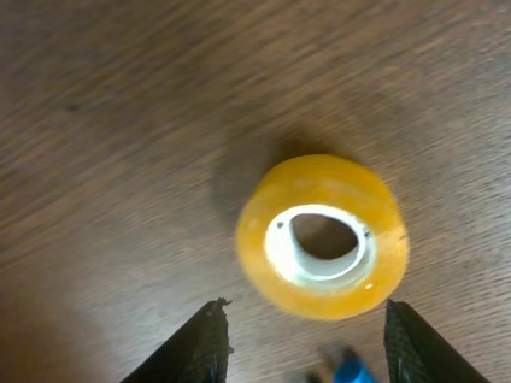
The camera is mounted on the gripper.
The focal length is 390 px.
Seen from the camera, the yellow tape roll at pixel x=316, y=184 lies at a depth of 12.2 cm.
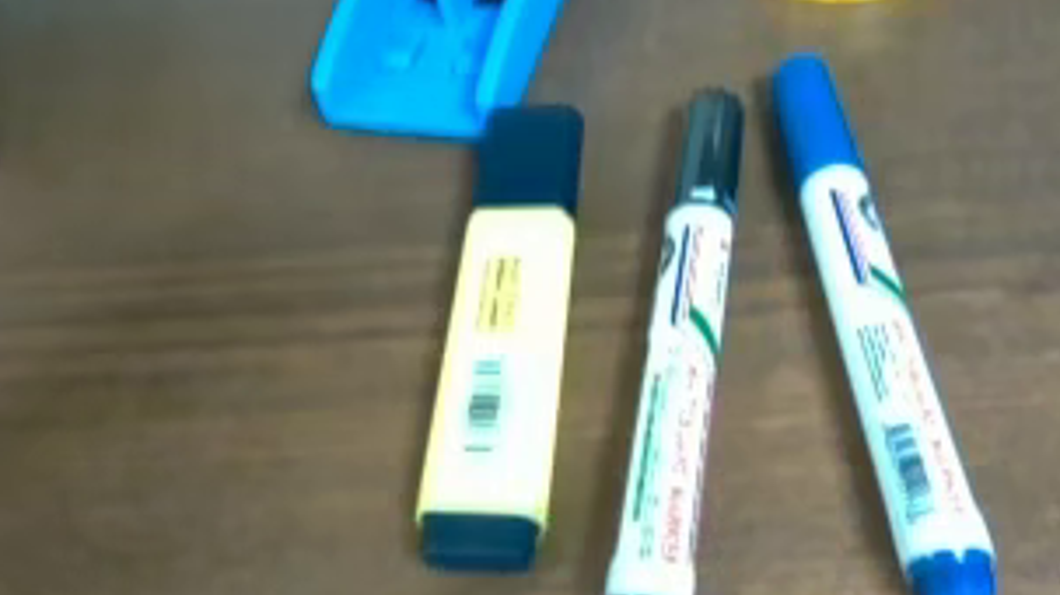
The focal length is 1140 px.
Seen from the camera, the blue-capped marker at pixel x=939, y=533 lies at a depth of 20.2 cm.
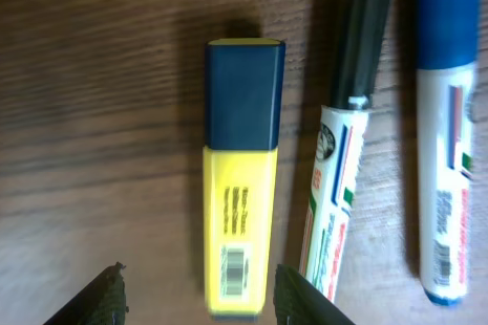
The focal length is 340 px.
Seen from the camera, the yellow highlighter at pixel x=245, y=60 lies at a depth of 9.6 cm.
